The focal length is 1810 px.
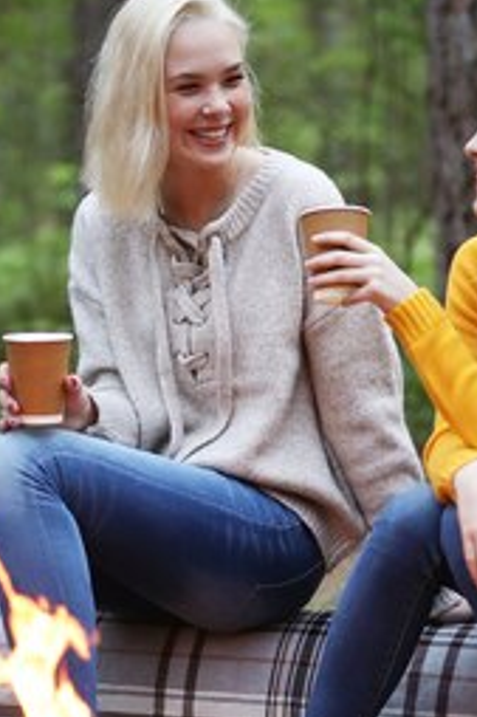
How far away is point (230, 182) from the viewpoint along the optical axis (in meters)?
3.81

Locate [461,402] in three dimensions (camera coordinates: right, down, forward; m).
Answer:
(0.41, 0.08, 3.30)

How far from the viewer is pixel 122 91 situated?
3.77 meters

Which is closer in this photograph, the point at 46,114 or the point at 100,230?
the point at 100,230

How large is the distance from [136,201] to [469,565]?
115 cm

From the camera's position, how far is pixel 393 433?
370 cm

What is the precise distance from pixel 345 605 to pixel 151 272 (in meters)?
0.91

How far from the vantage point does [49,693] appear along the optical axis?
3.06m

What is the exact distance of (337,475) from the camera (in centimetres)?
375

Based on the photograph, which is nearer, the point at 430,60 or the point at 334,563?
the point at 334,563

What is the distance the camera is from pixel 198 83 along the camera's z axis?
12.3 ft

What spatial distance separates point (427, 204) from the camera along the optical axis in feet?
23.6

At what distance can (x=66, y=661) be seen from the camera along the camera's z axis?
3.37 meters

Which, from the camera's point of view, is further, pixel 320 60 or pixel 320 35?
pixel 320 35

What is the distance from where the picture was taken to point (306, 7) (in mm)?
15903

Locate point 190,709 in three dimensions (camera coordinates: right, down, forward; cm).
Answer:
(-10, 74, 381)

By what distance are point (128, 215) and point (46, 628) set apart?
0.95 m

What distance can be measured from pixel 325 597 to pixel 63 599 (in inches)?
77.3

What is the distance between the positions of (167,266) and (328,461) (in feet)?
1.77

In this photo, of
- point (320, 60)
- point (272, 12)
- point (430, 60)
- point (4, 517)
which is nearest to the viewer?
point (4, 517)

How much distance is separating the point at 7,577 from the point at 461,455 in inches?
34.5

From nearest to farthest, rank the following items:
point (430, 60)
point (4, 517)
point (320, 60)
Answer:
1. point (4, 517)
2. point (430, 60)
3. point (320, 60)

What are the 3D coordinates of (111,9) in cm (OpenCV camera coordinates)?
(-59, -161, 843)
